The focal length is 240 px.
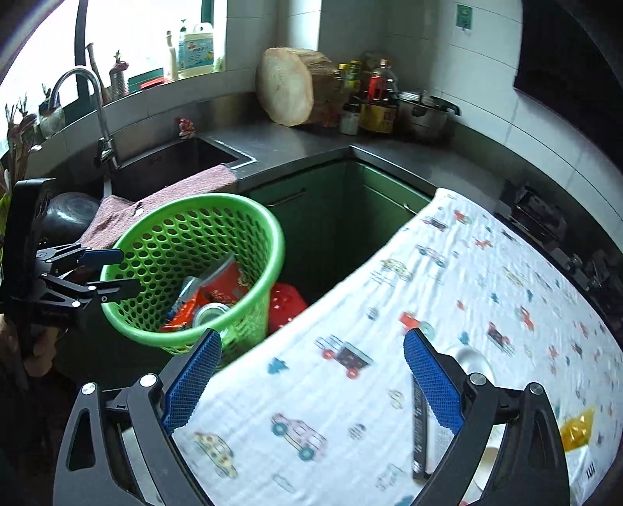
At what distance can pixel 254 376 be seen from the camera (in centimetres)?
19.7

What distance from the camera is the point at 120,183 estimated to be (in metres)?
0.561

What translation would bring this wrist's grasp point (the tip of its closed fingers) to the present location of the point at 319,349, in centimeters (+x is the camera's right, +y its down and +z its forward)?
(0.8, 4.5, 9.1)

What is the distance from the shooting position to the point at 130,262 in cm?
30.3

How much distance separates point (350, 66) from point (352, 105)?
0.207 metres

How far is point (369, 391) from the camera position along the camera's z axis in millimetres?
192

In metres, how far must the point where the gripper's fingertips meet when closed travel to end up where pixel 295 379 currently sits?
0.097

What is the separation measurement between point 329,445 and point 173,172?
0.861 metres

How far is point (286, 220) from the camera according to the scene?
64.4 centimetres

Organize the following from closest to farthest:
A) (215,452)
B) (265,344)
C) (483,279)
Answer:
1. (215,452)
2. (265,344)
3. (483,279)

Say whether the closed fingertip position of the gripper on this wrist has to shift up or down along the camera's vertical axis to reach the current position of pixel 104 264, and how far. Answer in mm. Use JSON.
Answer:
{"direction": "up", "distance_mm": 37}

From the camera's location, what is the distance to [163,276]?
15.19 inches

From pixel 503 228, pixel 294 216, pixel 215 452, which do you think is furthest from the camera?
pixel 294 216

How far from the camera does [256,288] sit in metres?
0.244

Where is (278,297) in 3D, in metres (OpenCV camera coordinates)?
(-0.074, 0.075, 0.540)

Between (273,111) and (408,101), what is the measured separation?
498 mm

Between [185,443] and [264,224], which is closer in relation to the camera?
[185,443]

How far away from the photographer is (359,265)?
869 millimetres

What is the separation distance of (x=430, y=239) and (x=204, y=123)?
0.859m

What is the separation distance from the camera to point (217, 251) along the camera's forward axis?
0.435m

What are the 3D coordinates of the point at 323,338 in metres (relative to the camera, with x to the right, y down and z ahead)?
(0.012, 0.072, 0.228)

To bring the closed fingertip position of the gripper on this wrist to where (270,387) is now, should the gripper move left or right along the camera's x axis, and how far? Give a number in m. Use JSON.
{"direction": "left", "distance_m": 0.037}

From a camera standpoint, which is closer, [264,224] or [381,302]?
[381,302]

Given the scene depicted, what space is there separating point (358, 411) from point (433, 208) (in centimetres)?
37.8

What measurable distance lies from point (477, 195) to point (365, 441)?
632 millimetres

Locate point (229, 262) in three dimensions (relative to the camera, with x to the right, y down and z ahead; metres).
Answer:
(-0.133, -0.004, 0.379)

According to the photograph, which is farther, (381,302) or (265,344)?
(381,302)
